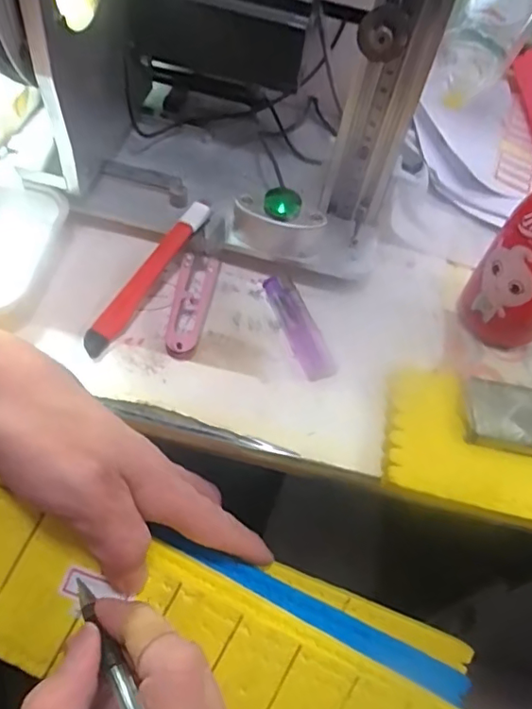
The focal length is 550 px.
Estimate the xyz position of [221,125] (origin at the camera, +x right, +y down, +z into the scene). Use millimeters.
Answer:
(-33, -170, 425)

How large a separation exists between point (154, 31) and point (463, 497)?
13.30 inches

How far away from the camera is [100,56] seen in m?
0.34

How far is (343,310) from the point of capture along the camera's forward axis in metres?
0.36

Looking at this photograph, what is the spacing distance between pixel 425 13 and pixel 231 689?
34.7cm

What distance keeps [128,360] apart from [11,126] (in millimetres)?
197

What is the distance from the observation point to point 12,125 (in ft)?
1.28

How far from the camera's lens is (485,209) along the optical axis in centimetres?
42.4

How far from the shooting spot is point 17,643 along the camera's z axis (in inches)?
9.95

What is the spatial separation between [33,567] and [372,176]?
11.68 inches

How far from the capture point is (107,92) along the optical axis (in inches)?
14.10

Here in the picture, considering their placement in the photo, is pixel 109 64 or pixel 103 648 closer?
pixel 103 648

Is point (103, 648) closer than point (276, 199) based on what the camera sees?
Yes

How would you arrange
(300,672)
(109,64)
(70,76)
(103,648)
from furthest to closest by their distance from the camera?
1. (109,64)
2. (70,76)
3. (300,672)
4. (103,648)

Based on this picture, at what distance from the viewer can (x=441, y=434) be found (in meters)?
0.30

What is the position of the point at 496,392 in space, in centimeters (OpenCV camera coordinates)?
(13.2, 2.2, 31.9)

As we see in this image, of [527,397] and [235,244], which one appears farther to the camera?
[235,244]

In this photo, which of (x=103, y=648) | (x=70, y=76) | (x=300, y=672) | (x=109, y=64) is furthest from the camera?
(x=109, y=64)

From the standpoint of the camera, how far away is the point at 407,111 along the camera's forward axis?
32.5 cm

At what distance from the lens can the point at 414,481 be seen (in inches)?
11.28

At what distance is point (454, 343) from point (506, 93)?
0.31 m

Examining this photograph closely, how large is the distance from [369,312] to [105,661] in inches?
9.70

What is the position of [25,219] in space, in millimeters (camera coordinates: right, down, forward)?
(-163, -91, 378)
